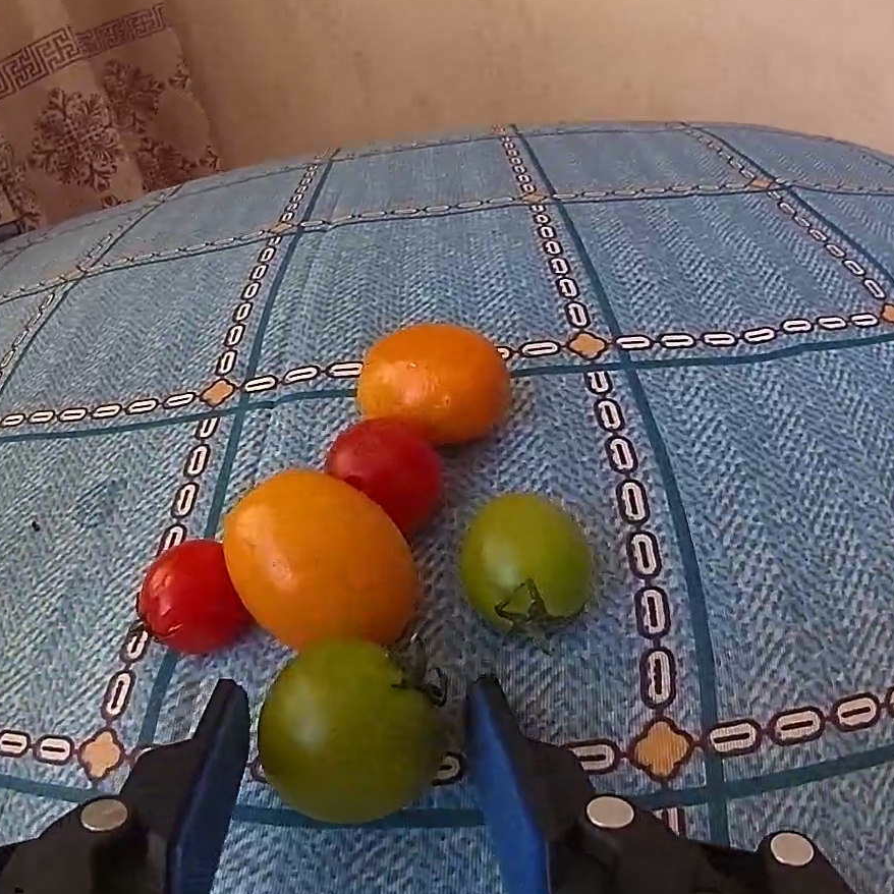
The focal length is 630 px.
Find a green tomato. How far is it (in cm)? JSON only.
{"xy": [348, 737], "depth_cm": 10.1}
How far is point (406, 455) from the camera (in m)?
0.15
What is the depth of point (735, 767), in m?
0.10
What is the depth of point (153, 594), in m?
0.14
